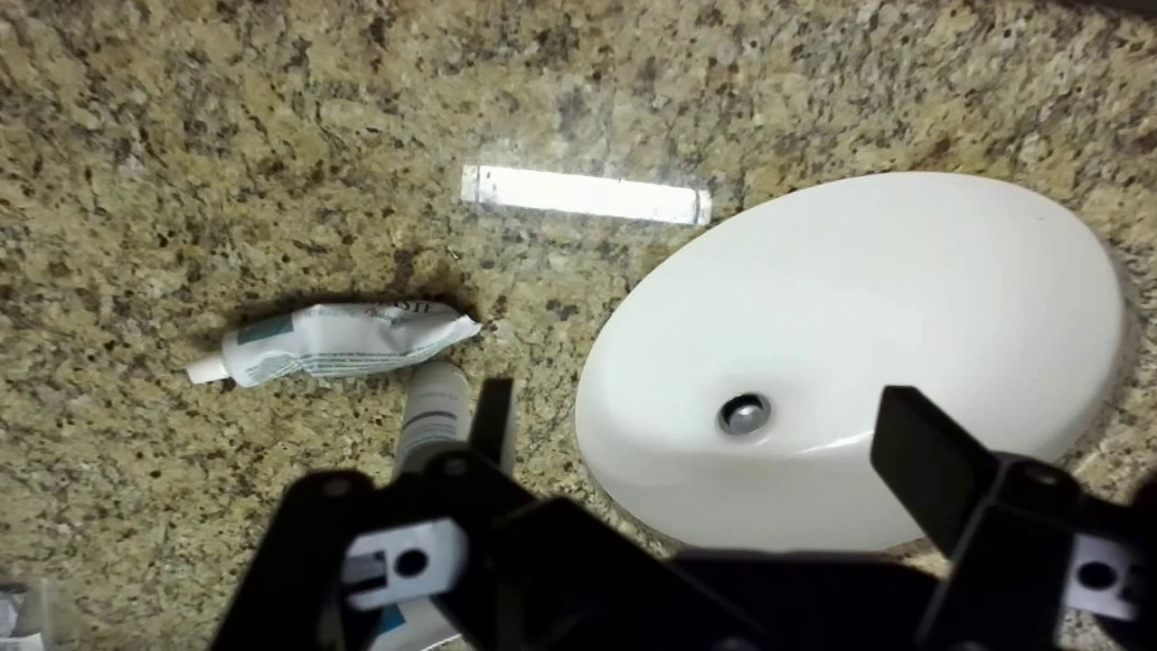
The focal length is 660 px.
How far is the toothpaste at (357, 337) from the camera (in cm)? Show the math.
True span ≈ 14.5 cm
Edge pixels: (220, 352), (479, 324)
Span in pixels = √((479 − 220)² + (352 − 324)²) = 261 px
Depth = focal length × true span / span in pixels = 660 × 14.5 / 261 = 36.7 cm
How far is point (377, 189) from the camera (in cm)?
36.5
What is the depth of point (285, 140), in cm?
34.8
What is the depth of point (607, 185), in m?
0.38
